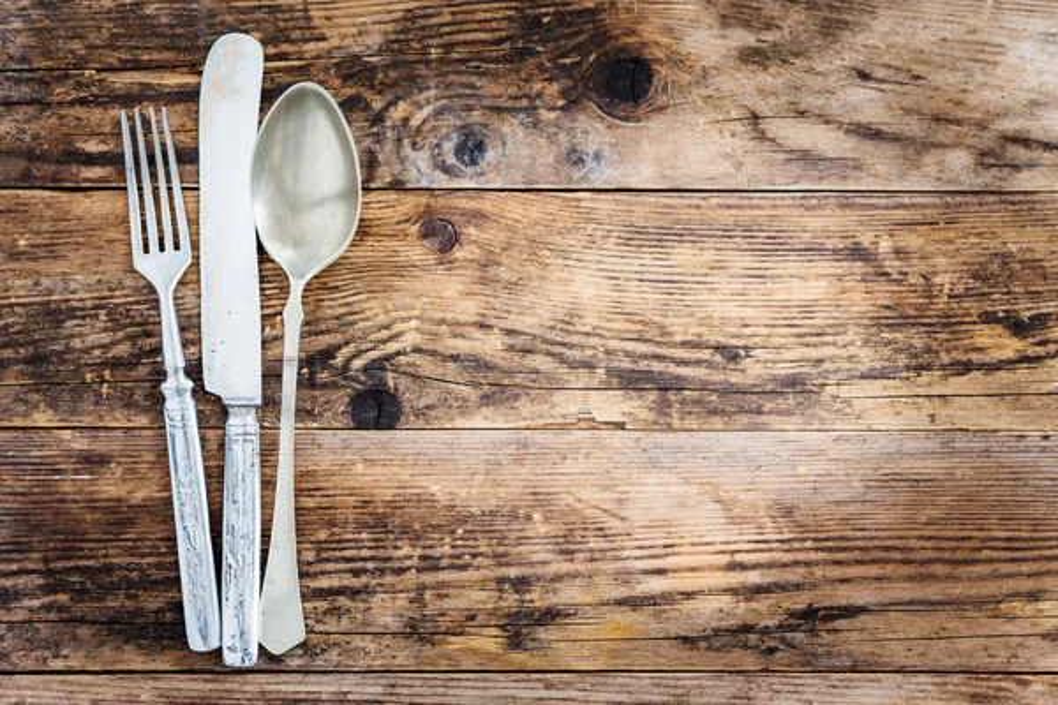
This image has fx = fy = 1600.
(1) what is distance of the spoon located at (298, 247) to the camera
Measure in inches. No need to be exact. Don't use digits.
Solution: twenty-four inches
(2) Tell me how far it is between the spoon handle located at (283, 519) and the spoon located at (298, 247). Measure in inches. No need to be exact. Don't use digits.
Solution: four inches
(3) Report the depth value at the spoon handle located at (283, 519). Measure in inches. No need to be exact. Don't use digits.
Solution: twenty-four inches
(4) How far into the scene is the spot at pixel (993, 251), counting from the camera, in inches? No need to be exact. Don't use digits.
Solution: twenty-five inches
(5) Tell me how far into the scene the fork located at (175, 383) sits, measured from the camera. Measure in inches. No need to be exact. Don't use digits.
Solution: twenty-four inches
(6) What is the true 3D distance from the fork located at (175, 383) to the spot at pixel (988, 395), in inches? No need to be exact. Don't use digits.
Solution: twelve inches
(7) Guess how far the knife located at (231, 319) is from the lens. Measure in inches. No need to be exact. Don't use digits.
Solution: twenty-four inches
